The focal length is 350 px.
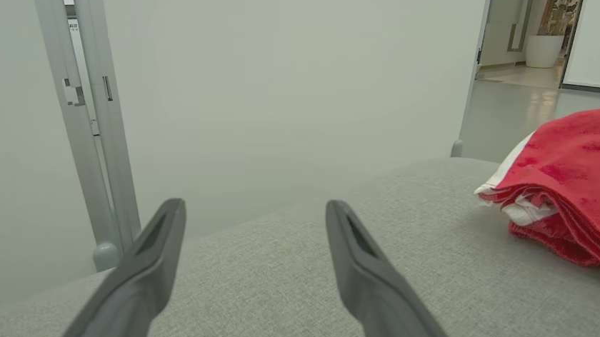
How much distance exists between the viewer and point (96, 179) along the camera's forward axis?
1.618 ft

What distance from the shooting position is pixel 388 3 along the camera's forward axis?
2.549ft

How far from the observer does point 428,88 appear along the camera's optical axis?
951mm

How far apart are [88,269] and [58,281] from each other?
0.047 meters

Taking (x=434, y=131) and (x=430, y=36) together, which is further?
(x=434, y=131)

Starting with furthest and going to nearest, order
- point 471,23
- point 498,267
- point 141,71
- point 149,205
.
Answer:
point 471,23
point 149,205
point 141,71
point 498,267

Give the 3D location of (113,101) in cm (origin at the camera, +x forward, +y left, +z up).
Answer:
(48.1, 27.2, 9.9)

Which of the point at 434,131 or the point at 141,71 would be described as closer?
the point at 141,71

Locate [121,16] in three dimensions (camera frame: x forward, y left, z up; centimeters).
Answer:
(46.0, 24.5, 21.2)

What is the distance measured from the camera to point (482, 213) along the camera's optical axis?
381 millimetres

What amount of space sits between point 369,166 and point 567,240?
600mm

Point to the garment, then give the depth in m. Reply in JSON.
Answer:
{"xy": [596, 196], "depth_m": 0.315}

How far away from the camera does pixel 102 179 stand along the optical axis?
0.500 metres

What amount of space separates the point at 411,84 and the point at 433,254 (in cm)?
68.2

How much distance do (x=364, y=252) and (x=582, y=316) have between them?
9.22 inches

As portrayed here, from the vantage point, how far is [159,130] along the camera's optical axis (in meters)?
0.538

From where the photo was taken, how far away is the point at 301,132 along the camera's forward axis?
0.730m

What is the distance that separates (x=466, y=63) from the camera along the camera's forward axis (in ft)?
3.378
